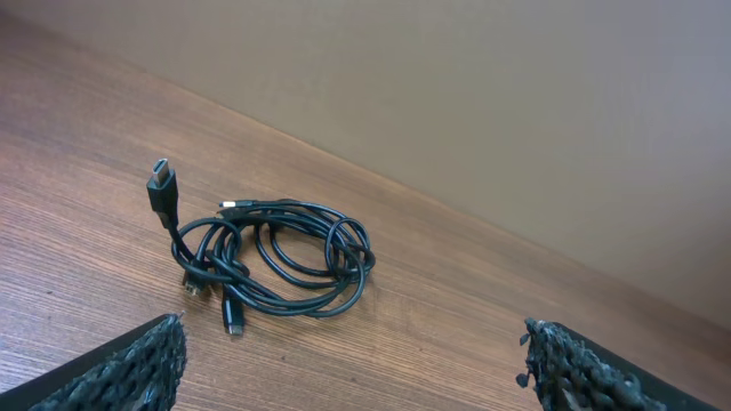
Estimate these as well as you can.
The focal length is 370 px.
How far away from the viewer does point (432, 238) sit in inches? Roughly is fine. Answer in a sentence. -> Relative to the camera, point (432, 238) sits at a depth of 21 inches.
How far away from the viewer does point (93, 177) sit in inches? Roughly is fine. Answer in a sentence. -> Relative to the camera, point (93, 177) sits at a depth of 13 inches.
How far away from the viewer does point (696, 340) sit in inches? Roughly is fine. Answer in a sentence. -> Relative to the camera, point (696, 340) sits at a depth of 26 inches.
How far away from the viewer does point (192, 151) sit in inches? Roughly is fine. Answer in a sentence. -> Relative to the camera, point (192, 151) sits at a depth of 18 inches.
How far away from the viewer does point (691, 344) sit in inches? Roughly is fine. Answer in a sentence. -> Relative to the camera, point (691, 344) sits at a depth of 25 inches.
How far away from the viewer does point (179, 317) sit in inches? Roughly is fine. Answer in a sentence. -> Relative to the camera, point (179, 317) sits at a depth of 10 inches.
